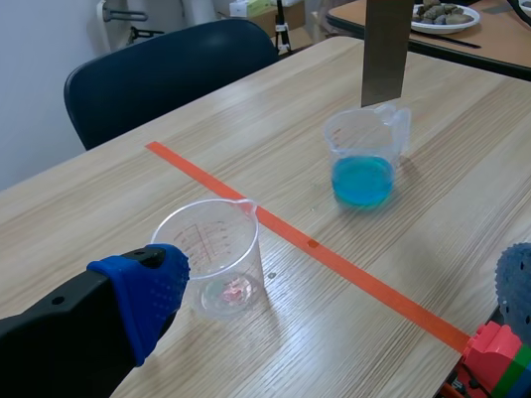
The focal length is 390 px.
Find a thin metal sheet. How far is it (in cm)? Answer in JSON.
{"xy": [389, 16], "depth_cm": 33.8}
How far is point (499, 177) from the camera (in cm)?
49.6
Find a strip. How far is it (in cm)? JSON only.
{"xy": [435, 326], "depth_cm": 35.4}
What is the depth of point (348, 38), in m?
0.875
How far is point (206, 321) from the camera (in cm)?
37.5
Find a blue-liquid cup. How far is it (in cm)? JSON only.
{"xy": [366, 138], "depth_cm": 48.4}
